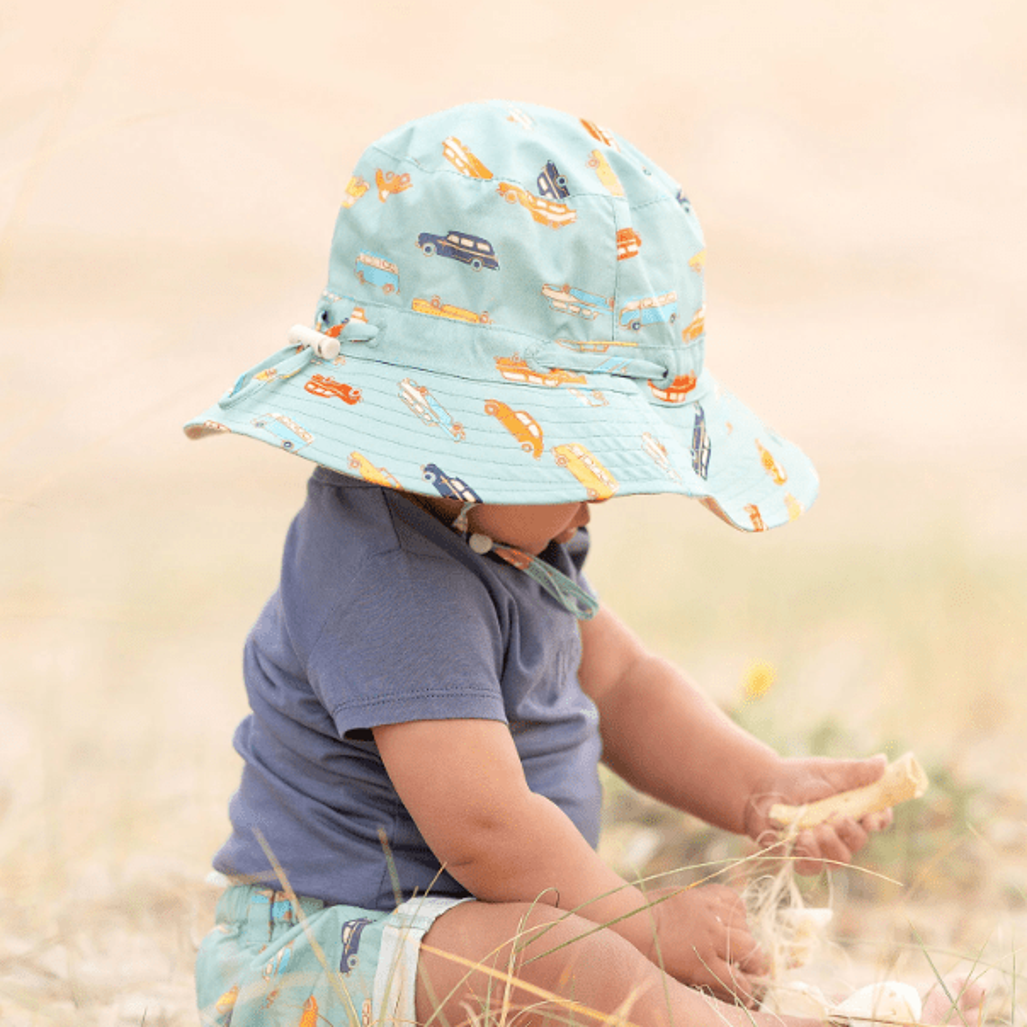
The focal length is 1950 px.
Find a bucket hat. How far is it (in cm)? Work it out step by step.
Position in the image: (517, 330)
Opposite edges: (329, 279), (808, 463)
Apparent size = √((808 − 329)² + (463 − 279)²) = 513 px
Actual size ≈ 25.1 cm
Depth = focal length × actual size ÷ apparent size = 1950 × 25.1 ÷ 513 = 95.4 cm
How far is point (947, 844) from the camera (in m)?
1.327
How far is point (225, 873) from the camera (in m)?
1.044
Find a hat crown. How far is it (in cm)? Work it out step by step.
Position in the image: (517, 250)
Opposite edges: (340, 220), (701, 278)
Apparent size = √((701 − 340)² + (278 − 220)²) = 366 px
Actual size ≈ 17.9 cm
Depth = focal length × actual size ÷ apparent size = 1950 × 17.9 ÷ 366 = 95.4 cm
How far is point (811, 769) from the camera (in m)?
1.133
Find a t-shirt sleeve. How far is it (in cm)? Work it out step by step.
Position in the image: (408, 646)
Opposite edges: (308, 675), (497, 621)
Apparent size = √((497 − 308)² + (675 − 621)²) = 197 px
Actual size ≈ 9.6 cm
Depth = focal length × actual size ÷ apparent size = 1950 × 9.6 ÷ 197 = 95.0 cm
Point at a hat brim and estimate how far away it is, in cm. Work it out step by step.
Position in the image: (522, 436)
Opposite edges: (191, 420), (813, 471)
Apparent size = √((813 − 191)² + (471 − 420)²) = 624 px
Actual size ≈ 29.9 cm
Depth = focal length × actual size ÷ apparent size = 1950 × 29.9 ÷ 624 = 93.4 cm
